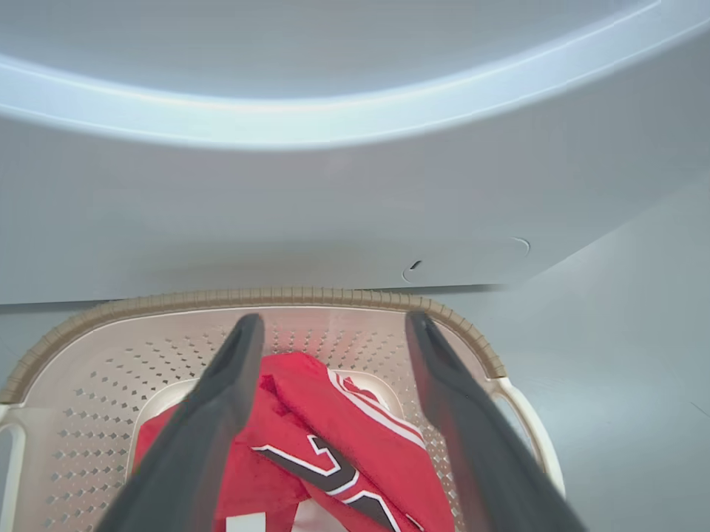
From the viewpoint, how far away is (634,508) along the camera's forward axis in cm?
34.9

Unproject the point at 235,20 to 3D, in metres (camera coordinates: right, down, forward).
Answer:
(-0.042, -0.087, 0.122)

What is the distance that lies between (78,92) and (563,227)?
0.322 metres

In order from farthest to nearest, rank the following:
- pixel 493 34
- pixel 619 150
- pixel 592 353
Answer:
1. pixel 592 353
2. pixel 619 150
3. pixel 493 34

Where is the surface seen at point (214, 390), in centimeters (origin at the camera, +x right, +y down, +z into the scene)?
(-3.0, 2.7, 7.7)

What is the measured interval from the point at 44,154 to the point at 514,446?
19.0 cm

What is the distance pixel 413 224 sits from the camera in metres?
0.250

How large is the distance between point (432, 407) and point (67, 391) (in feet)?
0.708

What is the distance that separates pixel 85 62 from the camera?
123 millimetres

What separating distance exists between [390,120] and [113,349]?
20.4 centimetres

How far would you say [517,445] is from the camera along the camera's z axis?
0.065 metres

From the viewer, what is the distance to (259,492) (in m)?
0.214

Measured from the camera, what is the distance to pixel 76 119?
0.130m

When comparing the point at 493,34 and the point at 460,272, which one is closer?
the point at 493,34

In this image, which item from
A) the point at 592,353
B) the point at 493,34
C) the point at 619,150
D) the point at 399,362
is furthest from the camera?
the point at 592,353

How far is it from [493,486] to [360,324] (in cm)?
19.5

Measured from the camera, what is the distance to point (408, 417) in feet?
0.896

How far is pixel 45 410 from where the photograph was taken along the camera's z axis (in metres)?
0.182

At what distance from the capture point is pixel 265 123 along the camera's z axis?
0.155 metres

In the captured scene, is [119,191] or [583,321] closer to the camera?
[119,191]

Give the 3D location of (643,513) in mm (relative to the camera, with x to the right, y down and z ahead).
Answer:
(273, 235, 349)

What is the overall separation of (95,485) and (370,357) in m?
0.200
